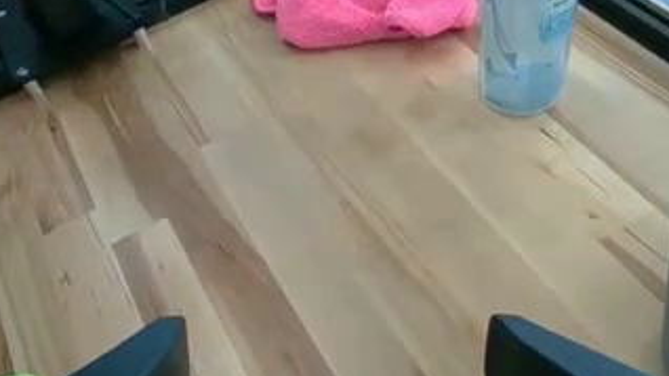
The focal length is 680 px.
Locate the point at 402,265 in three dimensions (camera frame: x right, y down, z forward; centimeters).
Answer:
(4.2, 4.9, 43.2)

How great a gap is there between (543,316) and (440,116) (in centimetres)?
17.3

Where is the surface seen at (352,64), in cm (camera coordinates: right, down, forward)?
(1.3, -9.9, 56.0)

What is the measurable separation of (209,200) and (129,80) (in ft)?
0.551

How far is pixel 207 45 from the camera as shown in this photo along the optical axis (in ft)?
1.983

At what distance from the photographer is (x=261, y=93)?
0.554m

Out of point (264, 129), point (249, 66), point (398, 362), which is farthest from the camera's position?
point (249, 66)

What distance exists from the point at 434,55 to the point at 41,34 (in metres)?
0.343

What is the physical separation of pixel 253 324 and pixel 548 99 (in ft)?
0.835

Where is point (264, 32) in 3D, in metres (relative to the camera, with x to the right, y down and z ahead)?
(-0.063, -0.135, 0.603)

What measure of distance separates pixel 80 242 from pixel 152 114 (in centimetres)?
13.0

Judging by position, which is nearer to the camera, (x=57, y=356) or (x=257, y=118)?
(x=57, y=356)

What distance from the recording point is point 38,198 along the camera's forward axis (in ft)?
1.690

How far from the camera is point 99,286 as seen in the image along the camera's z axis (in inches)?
17.85

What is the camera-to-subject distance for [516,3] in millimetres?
425

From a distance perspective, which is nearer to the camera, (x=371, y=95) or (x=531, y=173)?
(x=531, y=173)

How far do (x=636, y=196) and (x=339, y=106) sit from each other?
0.216m

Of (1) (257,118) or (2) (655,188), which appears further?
(1) (257,118)

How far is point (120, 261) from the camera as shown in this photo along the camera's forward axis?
46.5 cm

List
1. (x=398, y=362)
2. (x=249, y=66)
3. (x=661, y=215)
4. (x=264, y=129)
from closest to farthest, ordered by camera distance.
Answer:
(x=398, y=362) → (x=661, y=215) → (x=264, y=129) → (x=249, y=66)

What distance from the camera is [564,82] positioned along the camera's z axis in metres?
0.512

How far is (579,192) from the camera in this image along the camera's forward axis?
1.471 ft

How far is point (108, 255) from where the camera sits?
469mm
